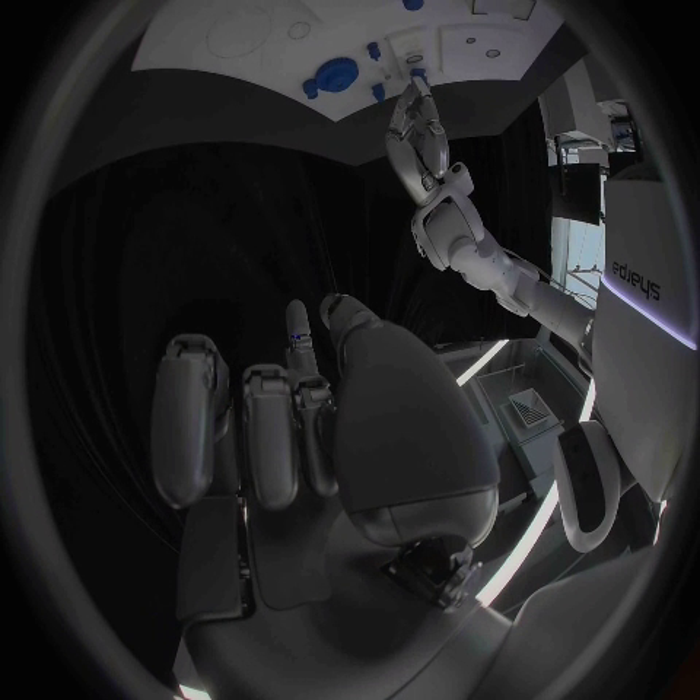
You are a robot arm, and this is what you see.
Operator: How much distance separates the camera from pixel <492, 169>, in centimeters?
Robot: Roughly 71 cm.
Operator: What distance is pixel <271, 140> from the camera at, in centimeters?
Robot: Roughly 28 cm.
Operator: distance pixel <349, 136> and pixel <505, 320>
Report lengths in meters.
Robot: Roughly 1.43 m.
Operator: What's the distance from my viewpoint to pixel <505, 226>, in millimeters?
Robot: Roughly 840 mm.
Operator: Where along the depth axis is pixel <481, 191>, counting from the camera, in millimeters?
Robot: Roughly 781 mm.
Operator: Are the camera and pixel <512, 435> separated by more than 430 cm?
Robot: No.
